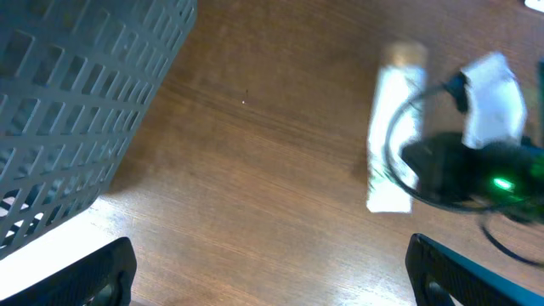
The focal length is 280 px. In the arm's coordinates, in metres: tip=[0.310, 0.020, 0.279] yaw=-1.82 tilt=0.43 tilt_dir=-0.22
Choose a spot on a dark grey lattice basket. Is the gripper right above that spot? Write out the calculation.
Dark grey lattice basket: pixel (89, 49)
Spot straight below the gripper: (275, 172)
Error right in the image ≈ -0.135 m
Error up in the image ≈ 0.105 m
Image right, in the arm's axes = (cos(yaw), sin(yaw)) = (cos(-1.82), sin(-1.82)) = (-0.247, -0.969)
Image up, in the arm's axes = (-sin(yaw), cos(yaw)) = (0.969, -0.247)
Move = error right × image right + error up × image up = -0.135 × (-0.247, -0.969) + 0.105 × (0.969, -0.247) = (0.135, 0.105) m
New position = tip + move = (0.310, 0.020) + (0.135, 0.105) = (0.445, 0.125) m
Length of the move = √(0.135² + 0.105²) = 0.171 m
Lined up (within 0.02 m)? 0.171 ≥ 0.02, so no
